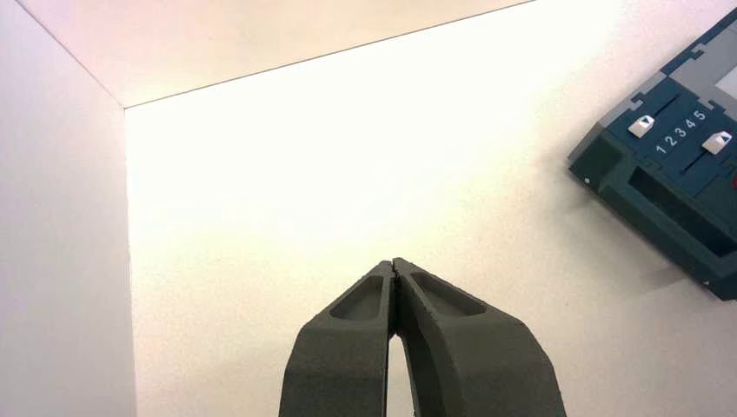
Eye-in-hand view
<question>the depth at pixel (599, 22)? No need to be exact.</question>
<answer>539 mm.</answer>
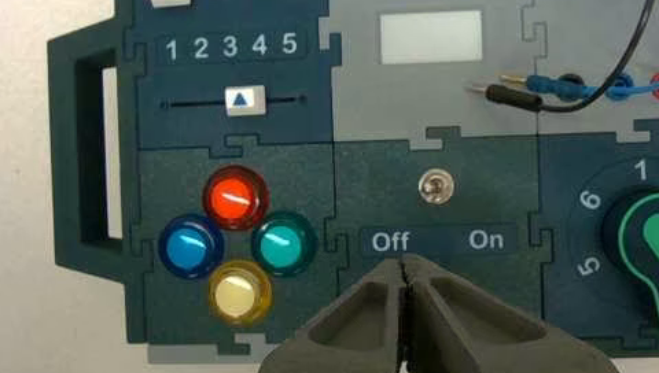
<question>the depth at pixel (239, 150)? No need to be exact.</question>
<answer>294 mm.</answer>
